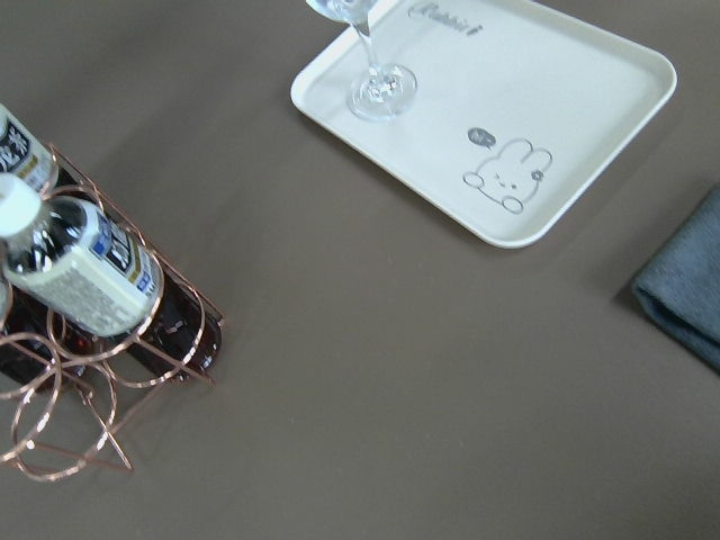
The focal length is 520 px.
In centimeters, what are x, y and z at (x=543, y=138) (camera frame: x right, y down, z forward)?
(15.2, -10.8, 43.4)

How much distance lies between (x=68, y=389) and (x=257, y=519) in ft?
0.706

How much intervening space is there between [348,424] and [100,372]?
0.762 ft

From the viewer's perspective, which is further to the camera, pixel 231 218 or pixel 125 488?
pixel 231 218

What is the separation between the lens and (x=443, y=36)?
0.512 metres

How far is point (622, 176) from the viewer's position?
1.319 feet

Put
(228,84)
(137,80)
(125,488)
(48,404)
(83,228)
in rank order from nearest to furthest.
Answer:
(83,228)
(125,488)
(48,404)
(228,84)
(137,80)

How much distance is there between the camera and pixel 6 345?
394 mm

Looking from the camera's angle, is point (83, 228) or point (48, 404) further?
point (48, 404)

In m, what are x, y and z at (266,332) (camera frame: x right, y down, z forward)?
(-0.079, 0.053, 0.430)

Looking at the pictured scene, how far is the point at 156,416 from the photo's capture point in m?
0.424

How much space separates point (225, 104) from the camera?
0.559 m

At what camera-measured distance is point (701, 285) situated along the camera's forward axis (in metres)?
0.346

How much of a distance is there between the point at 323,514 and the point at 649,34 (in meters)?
0.472

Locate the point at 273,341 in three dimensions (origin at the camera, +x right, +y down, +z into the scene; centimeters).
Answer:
(-7.1, 6.0, 42.4)

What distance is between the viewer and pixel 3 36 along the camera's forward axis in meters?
0.744

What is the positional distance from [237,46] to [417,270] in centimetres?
36.1

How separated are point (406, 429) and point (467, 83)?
0.312 metres

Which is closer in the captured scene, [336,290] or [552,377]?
[552,377]

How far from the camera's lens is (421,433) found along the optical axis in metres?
0.363

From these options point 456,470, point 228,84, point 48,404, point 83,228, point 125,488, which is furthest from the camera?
point 228,84

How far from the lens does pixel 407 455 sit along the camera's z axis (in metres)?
0.360

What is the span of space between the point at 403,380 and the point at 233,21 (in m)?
0.475
